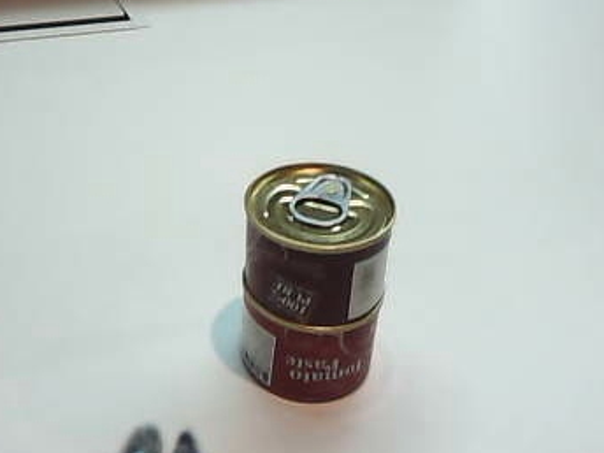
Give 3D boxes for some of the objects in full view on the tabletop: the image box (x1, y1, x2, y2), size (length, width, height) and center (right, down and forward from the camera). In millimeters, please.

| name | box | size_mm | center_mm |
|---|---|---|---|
| tomato paste can | [241, 290, 381, 402] | [48, 15, 34] | [1, 48, 302] |

